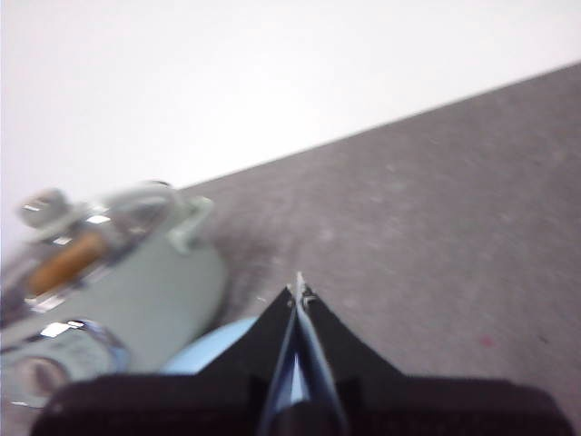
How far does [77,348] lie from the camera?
1.108ft

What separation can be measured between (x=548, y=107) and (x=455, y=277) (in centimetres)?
34.0

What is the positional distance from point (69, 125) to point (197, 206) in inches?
25.37

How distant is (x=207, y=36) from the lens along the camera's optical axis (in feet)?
2.44

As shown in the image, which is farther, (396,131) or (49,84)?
(49,84)

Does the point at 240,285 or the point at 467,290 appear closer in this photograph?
the point at 467,290

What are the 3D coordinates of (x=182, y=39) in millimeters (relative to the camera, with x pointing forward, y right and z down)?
(757, -211, -327)

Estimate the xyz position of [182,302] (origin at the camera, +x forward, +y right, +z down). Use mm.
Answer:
(392, -111, 82)

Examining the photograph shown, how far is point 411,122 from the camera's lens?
2.335ft

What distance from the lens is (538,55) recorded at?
0.64 m

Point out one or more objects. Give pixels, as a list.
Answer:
- corn (63, 261)

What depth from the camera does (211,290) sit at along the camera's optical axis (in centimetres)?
43.0

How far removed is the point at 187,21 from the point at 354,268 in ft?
1.86

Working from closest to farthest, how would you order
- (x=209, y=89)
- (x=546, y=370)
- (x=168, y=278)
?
(x=546, y=370) < (x=168, y=278) < (x=209, y=89)

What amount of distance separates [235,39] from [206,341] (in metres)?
0.56

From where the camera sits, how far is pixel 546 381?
261 mm

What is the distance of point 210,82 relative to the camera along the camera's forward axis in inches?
31.19

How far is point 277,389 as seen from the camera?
88mm
